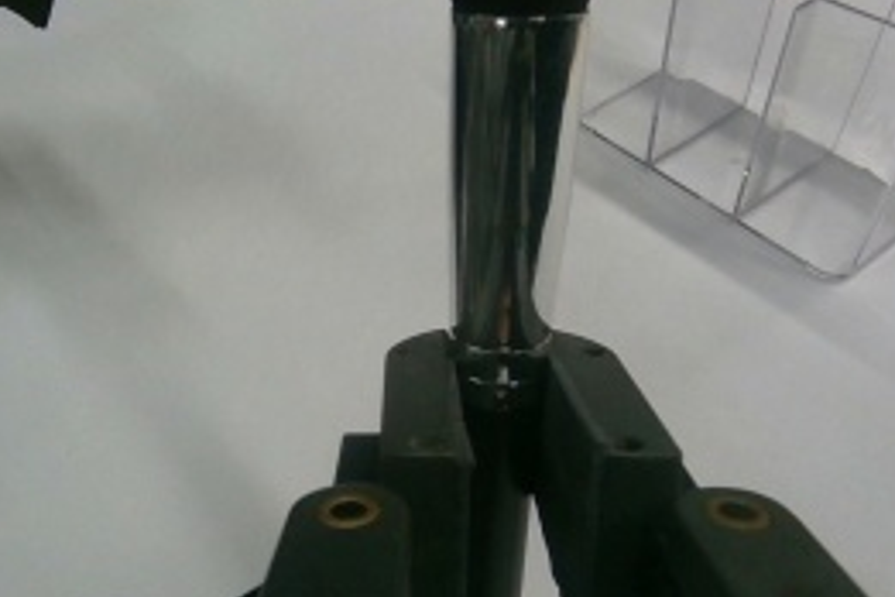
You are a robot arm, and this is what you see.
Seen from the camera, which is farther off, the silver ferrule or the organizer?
the organizer
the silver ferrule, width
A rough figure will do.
13 mm
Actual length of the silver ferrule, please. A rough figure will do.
42 mm
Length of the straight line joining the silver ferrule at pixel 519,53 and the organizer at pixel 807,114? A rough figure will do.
184 mm
